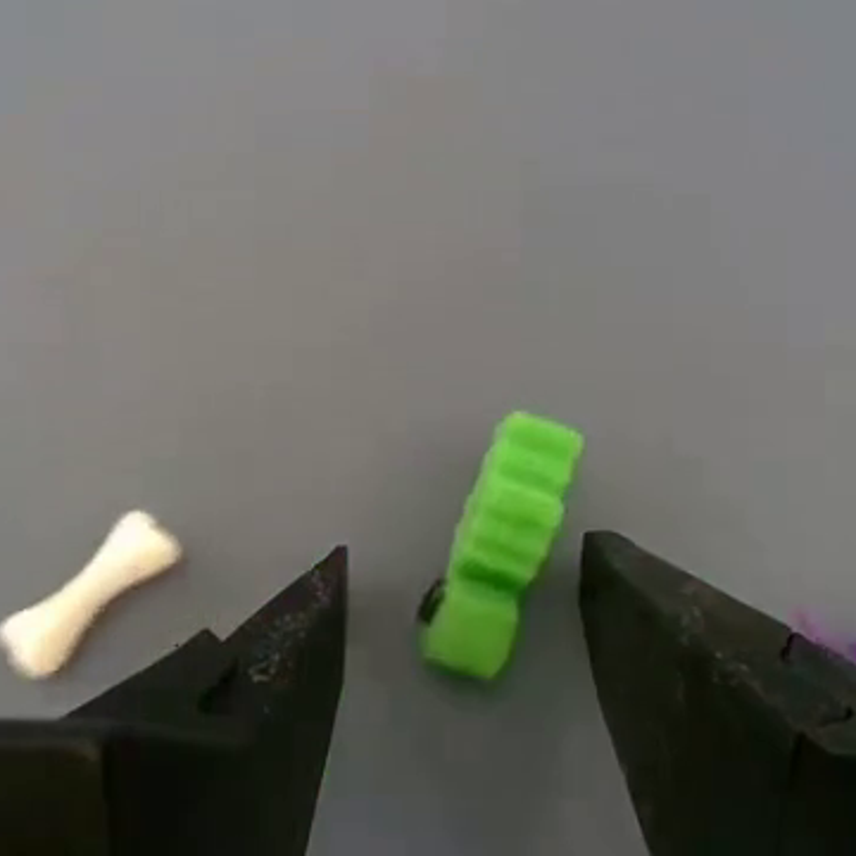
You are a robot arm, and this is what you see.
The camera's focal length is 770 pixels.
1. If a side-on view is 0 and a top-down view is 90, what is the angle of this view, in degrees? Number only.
67
